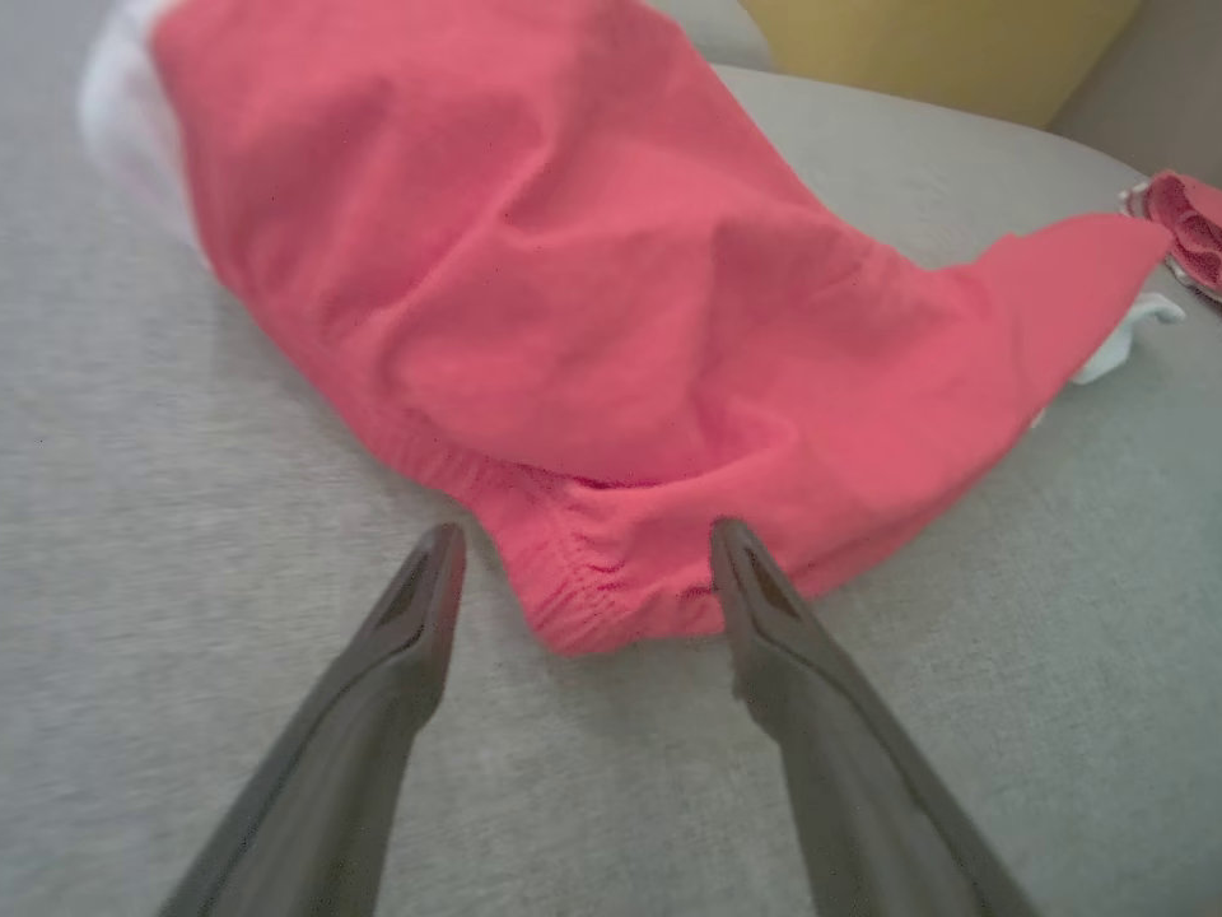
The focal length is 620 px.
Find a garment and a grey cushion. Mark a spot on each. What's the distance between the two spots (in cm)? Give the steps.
Garment: pixel (610, 339), depth ≈ 12.2 cm
Grey cushion: pixel (94, 530), depth ≈ 12.8 cm
Gap in the image plane ≈ 11.5 cm
Depth gap = 12.8 - 12.2 = 0.6 cm
Total distance = sqrt(gap in the image plane^2 + depth gap^2) = sqrt(11.5^2 + 0.6^2) = 11.5 cm
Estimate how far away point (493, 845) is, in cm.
12.3
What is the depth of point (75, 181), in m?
0.180
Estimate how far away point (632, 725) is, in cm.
14.0
